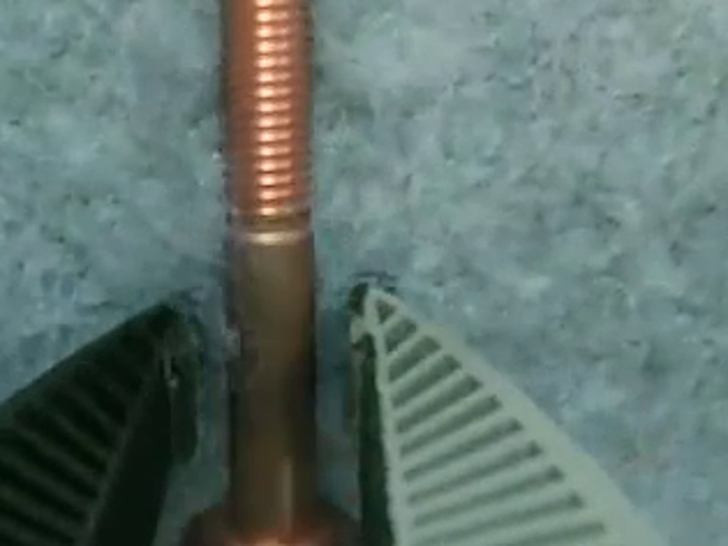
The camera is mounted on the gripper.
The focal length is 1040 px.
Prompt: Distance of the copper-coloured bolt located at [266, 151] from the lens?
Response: 10.3 cm

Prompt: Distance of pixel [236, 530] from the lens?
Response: 11.5 cm

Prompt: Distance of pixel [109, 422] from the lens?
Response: 10.3 cm

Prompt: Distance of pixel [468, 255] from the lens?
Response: 11.9 cm

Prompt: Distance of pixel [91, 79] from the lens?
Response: 10.3 cm

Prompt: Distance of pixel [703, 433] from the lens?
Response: 13.4 cm

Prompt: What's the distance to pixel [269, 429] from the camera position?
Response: 11.1 cm

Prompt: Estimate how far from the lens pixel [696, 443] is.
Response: 13.4 cm

